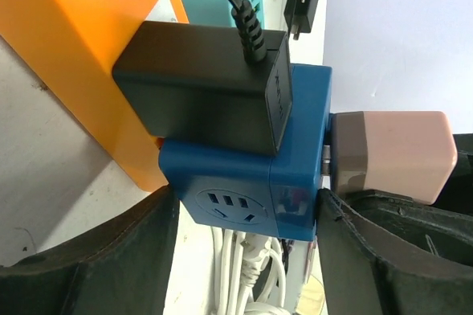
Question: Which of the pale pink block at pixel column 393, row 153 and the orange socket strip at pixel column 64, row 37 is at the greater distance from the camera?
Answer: The pale pink block.

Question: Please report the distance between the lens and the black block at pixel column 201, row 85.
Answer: 0.10 metres.

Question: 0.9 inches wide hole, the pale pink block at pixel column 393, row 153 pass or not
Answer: No.

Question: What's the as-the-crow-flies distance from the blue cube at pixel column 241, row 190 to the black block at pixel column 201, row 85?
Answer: 0.04 metres.

